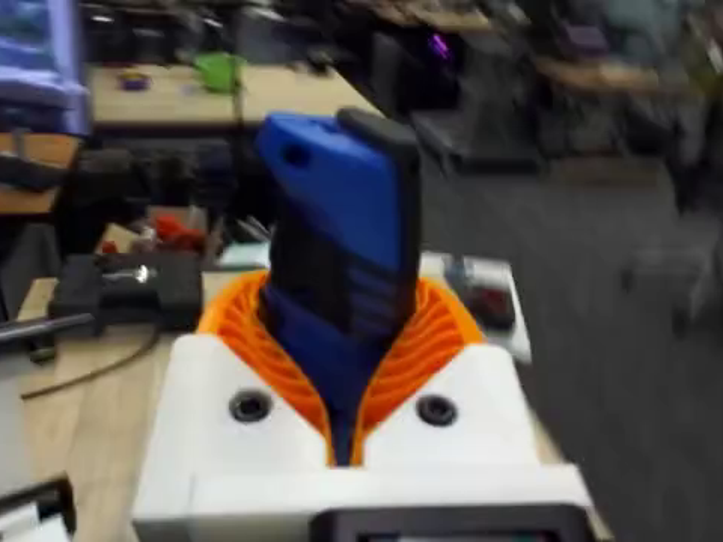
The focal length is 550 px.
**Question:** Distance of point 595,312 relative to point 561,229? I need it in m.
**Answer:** roughly 0.97 m

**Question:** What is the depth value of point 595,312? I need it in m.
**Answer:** roughly 2.81 m

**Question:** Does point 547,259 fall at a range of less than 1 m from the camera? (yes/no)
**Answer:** no

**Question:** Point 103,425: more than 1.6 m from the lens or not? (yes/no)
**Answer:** no

